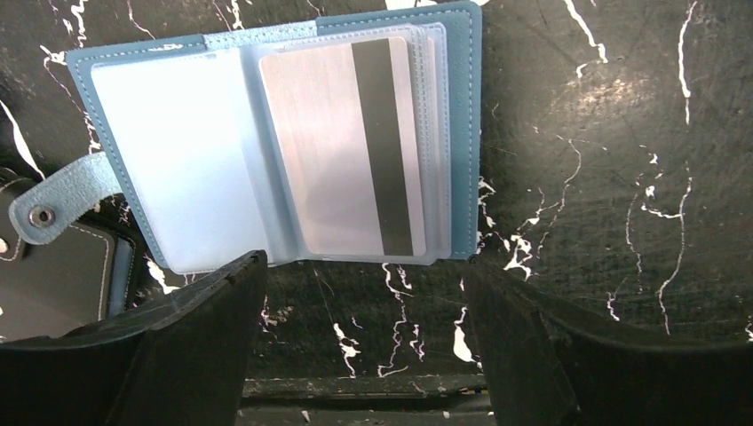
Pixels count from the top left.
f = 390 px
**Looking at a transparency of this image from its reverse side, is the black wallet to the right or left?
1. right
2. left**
1. right

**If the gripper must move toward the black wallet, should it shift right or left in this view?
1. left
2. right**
1. left

